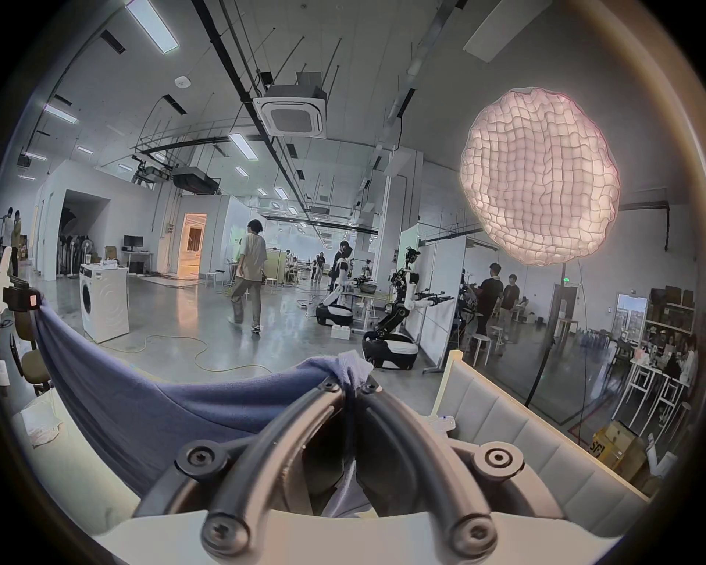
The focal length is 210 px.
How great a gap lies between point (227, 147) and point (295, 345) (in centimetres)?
611.3

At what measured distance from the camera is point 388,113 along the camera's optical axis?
3.728m

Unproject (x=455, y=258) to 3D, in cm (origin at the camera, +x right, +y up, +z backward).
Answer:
(131.1, 31.0, -246.9)

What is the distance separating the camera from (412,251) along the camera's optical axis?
8.267 feet

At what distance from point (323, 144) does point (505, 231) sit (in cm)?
628.4

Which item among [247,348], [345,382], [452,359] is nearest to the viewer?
[345,382]

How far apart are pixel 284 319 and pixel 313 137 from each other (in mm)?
3341

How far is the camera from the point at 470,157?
846 mm

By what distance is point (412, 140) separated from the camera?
185.05 inches

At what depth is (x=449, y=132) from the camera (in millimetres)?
3878

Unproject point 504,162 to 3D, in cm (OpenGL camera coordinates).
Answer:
(70.5, 56.3, -69.6)

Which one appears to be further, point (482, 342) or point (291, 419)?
point (482, 342)

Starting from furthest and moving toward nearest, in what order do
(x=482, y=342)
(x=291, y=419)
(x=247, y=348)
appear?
1. (x=482, y=342)
2. (x=247, y=348)
3. (x=291, y=419)

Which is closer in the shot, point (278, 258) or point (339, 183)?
point (278, 258)

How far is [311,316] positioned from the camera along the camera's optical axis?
170.71 inches

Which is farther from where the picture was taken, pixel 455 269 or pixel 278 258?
pixel 278 258

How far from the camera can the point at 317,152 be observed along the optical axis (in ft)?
18.767

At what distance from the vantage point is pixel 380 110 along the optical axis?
3.709m

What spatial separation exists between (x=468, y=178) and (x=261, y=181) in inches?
272.70

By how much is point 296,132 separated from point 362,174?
4.116 m

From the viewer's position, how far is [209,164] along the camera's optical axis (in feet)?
16.497

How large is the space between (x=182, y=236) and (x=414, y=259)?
711.8 cm

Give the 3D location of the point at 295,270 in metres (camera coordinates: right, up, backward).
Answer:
(-1.781, 0.391, -6.226)
